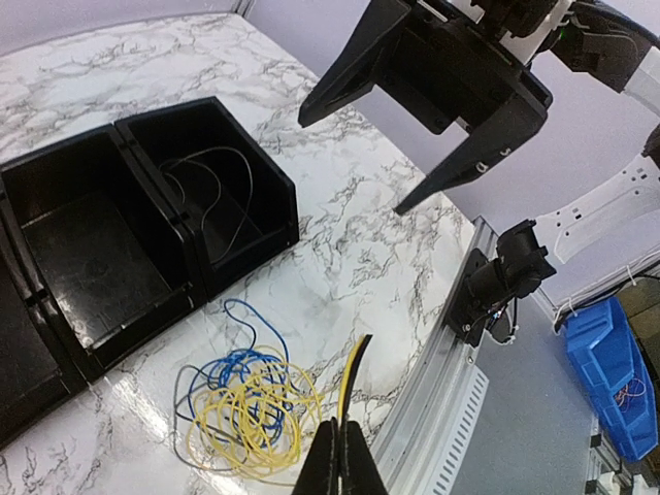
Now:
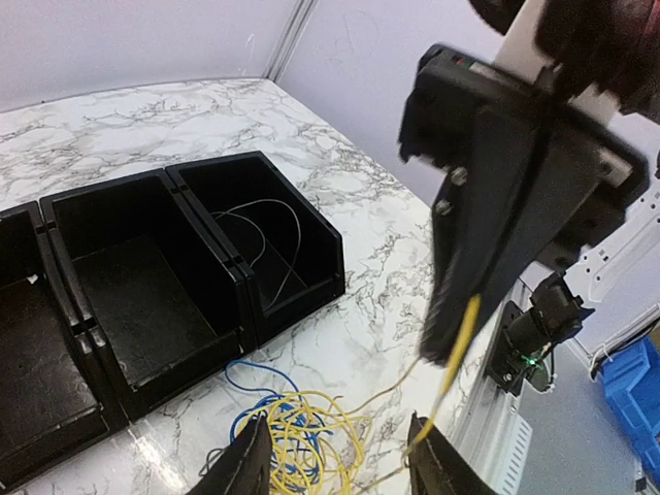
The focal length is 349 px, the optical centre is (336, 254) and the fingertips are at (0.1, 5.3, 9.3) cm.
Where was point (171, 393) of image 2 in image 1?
[125, 352]
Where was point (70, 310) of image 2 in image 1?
[23, 282]
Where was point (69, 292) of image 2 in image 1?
[21, 263]
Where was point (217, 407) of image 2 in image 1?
[171, 361]
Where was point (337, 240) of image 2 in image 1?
[290, 189]
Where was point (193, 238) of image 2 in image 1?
[141, 195]
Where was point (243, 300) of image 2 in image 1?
[191, 257]
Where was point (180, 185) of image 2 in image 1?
[129, 139]
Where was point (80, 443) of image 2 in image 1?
[45, 409]
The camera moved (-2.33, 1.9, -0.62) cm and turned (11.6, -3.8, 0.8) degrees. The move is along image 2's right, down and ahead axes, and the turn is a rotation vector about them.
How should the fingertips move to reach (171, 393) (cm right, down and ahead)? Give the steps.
Match in image 1: (125, 352)
Lens distortion: noticeable, but triangulation still works here
With the camera's turn undone = (125, 352) rotated by (-11.6, 3.8, -0.8) degrees = (142, 431)
Parallax in y = 431 - 393 = 38 px
Pixels from centre = 431 - 254 = 177 px
Depth = (focal length · move down - pixels from centre · move ahead) / parallax = (349 · 1.9 - 177 · (-0.62)) / 38 = (663.1 - (-109.74)) / 38 = 772.84 / 38 = 20.3 cm
Right of the camera ≈ -11.0 cm
Down from the camera ≈ 9.3 cm
From the fingertips = (right, down, depth) - fingertips = (-11.0, 9.3, 20.3) - (0.1, 5.3, 9.3) = (-11.1, 4.0, 11.0) cm
Between the fingers? no
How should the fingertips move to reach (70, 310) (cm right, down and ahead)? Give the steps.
Match in image 1: (23, 282)
Lens distortion: too large to triangulate
Depth ≈ 17.1 cm
Right of the camera ≈ -16.5 cm
Down from the camera ≈ 3.5 cm
From the fingertips = (right, down, depth) - fingertips = (-16.5, 3.5, 17.1) - (0.1, 5.3, 9.3) = (-16.6, -1.8, 7.8) cm
Between the fingers? no
